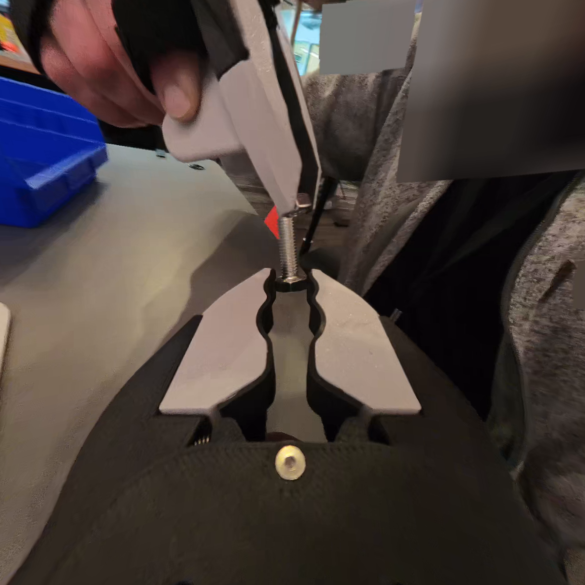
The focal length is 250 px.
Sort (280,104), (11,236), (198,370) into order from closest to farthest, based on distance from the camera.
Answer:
1. (198,370)
2. (280,104)
3. (11,236)

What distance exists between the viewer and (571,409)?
0.184 metres

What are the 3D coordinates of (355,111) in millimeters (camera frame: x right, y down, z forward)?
(80, -232, 315)

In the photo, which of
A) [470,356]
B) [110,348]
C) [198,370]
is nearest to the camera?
[198,370]

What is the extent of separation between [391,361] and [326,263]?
393 mm

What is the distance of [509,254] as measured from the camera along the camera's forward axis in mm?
208

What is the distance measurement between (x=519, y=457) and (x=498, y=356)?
0.070 metres

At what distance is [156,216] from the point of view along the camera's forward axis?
0.365 m

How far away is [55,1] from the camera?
0.331 feet

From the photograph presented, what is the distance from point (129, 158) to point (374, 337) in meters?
0.626

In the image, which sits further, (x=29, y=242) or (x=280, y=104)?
(x=29, y=242)

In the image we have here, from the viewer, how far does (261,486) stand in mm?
46

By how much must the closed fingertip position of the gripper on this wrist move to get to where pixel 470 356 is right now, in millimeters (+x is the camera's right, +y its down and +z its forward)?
(168, 71, 89)

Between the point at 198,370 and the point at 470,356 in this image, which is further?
the point at 470,356

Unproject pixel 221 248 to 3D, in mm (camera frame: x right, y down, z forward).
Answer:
(-101, -62, 347)

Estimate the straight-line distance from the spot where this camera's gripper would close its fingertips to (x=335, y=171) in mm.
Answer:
314

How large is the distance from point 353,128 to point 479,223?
20.5 centimetres

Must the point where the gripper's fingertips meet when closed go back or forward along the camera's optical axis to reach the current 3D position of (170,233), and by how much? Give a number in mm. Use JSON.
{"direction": "forward", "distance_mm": 199}

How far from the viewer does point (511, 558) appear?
1.51 inches

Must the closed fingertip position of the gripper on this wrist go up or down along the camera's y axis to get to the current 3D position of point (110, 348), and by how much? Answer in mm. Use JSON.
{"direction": "down", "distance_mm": 55}

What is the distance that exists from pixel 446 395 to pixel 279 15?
20.4 centimetres

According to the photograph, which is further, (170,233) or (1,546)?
(170,233)

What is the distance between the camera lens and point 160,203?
0.396 meters

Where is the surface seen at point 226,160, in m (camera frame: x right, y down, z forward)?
(-0.041, -0.082, 0.152)

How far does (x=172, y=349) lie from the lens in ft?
0.260

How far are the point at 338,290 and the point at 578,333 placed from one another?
0.636 feet

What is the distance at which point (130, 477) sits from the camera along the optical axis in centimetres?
5.0
